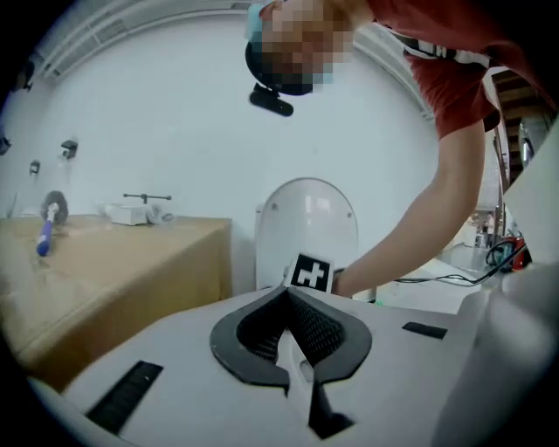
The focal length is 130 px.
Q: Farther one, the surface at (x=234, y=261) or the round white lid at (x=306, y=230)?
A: surface at (x=234, y=261)
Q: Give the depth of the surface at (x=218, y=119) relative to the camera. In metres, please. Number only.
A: 0.487
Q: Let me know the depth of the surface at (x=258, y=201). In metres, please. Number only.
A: 0.570
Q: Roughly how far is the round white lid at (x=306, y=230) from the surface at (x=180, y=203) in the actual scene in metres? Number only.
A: 0.532
